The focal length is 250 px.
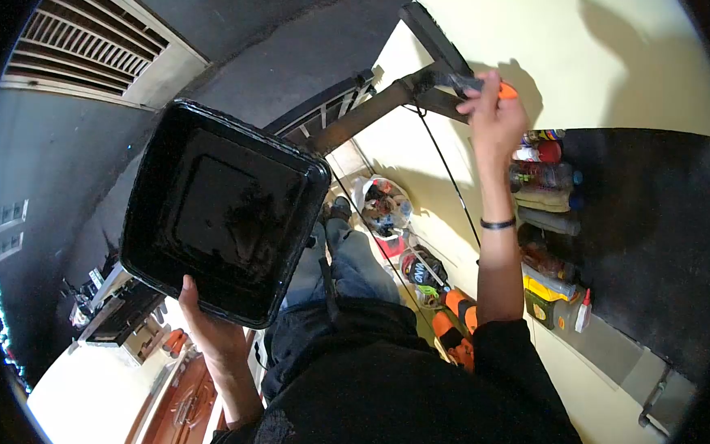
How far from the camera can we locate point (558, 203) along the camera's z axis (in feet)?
1.58

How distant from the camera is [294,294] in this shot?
22.13 inches

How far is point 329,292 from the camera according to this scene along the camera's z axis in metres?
0.52

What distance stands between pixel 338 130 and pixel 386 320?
35.6 centimetres

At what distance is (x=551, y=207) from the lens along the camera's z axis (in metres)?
0.52

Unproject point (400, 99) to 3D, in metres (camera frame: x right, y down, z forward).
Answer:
(0.079, -0.215, 0.394)

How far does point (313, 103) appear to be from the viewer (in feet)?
2.44

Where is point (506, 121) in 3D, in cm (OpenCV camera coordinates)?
(18.3, -12.1, 24.3)

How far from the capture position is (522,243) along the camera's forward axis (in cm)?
65.0

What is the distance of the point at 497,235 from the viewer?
0.30m

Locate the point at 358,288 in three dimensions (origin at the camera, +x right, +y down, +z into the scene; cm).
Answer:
(0.8, 15.4, 56.3)

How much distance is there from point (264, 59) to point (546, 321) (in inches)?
100.61

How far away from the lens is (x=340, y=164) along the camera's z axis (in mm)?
2180

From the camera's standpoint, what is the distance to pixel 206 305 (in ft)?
0.74
